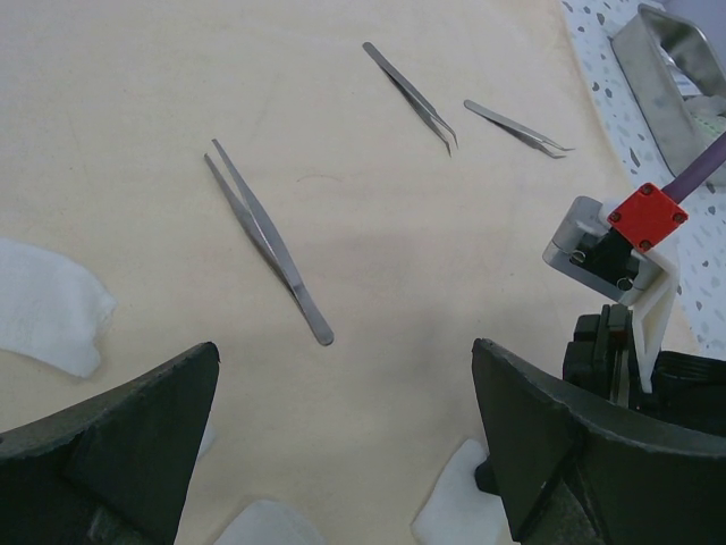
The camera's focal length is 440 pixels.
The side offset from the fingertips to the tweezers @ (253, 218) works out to 6 cm to the left.
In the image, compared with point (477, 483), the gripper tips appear higher.
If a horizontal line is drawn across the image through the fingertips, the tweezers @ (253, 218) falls above it.
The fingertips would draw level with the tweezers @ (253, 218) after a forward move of 12 cm.
